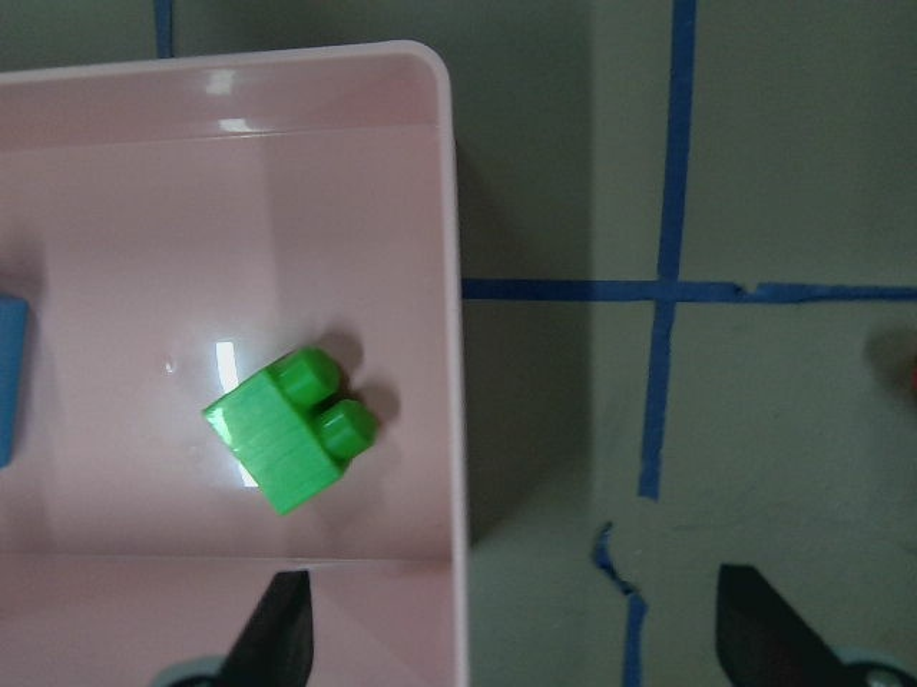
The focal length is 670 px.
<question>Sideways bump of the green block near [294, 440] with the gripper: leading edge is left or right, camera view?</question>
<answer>Left.</answer>
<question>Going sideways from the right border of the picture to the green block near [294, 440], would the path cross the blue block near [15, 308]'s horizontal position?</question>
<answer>No.</answer>
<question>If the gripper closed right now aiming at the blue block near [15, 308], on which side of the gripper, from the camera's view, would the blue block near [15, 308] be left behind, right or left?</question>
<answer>Left.</answer>
